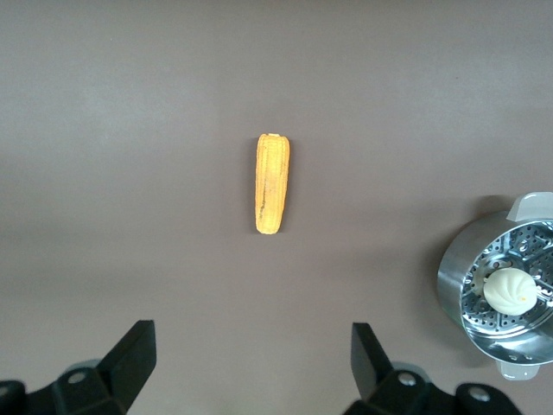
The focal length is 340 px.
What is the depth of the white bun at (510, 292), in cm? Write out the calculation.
True span ~ 7.8 cm
Edges: (494, 309), (528, 275)
Apparent span = sqrt((528 - 494)**2 + (309 - 275)**2) = 48 px
Distance from the camera = focal length * true span / apparent span = 340 * 7.8 / 48 = 55.2 cm
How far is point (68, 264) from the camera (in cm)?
57.0
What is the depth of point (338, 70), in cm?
51.5
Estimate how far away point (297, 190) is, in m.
0.550
